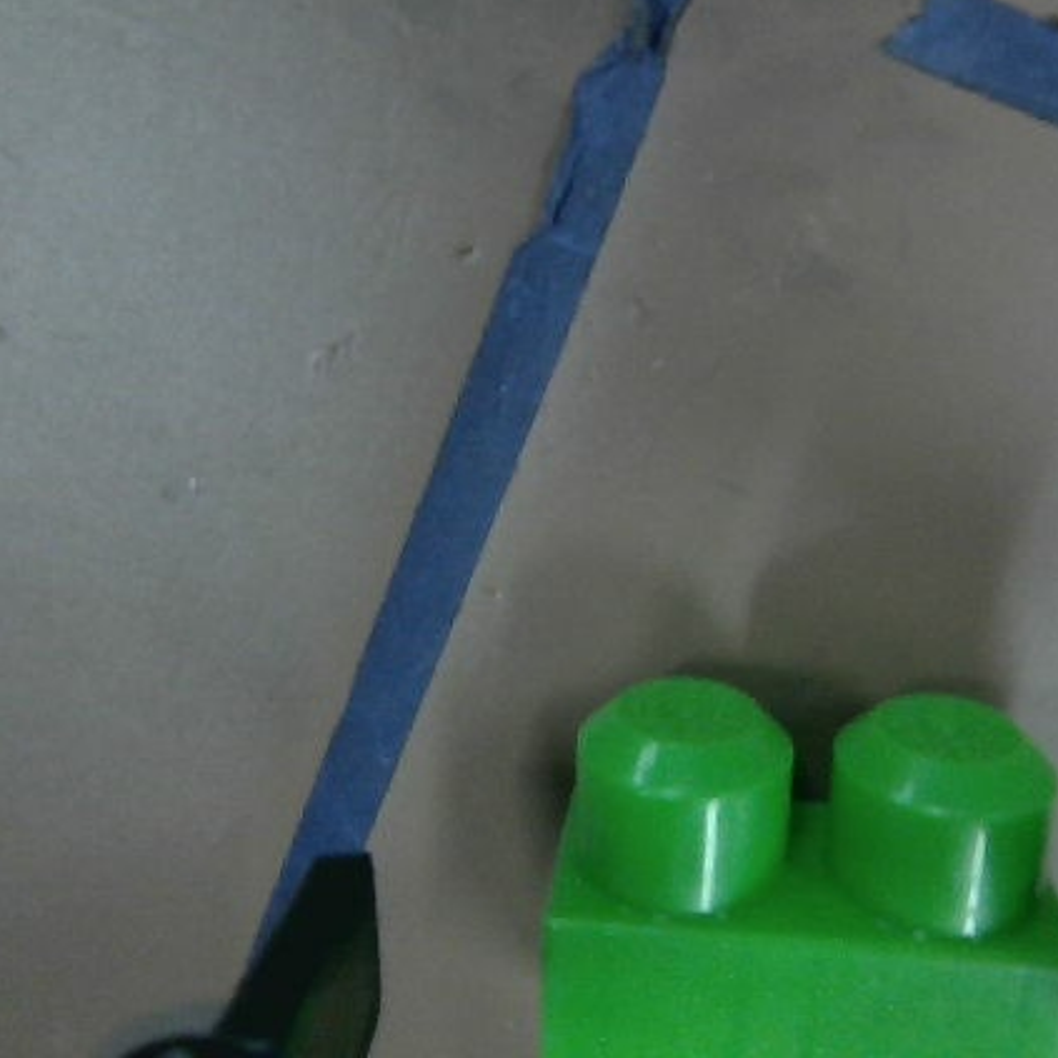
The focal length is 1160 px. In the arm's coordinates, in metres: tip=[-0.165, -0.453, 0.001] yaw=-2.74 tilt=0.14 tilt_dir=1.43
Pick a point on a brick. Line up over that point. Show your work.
Brick: pixel (814, 886)
Spot straight below the gripper: (726, 884)
Offset right in the image ≈ 0.011 m
Offset up in the image ≈ 0.011 m
Image right, in the arm's axes = (cos(yaw), sin(yaw)) = (cos(-2.74), sin(-2.74)) = (-0.920, -0.391)
Image up, in the arm's axes = (-sin(yaw), cos(yaw)) = (0.391, -0.920)
Move = offset right × image right + offset up × image up = 0.011 × (-0.920, -0.391) + 0.011 × (0.391, -0.920) = (-0.006, -0.014) m
Target = tip + move = (-0.165, -0.453) + (-0.006, -0.014) = (-0.171, -0.467) m
Distance to move = √((-0.006)² + (-0.014)²) = 0.015 m
Already lined up (within 0.02 m)? 0.015 < 0.02, so yes
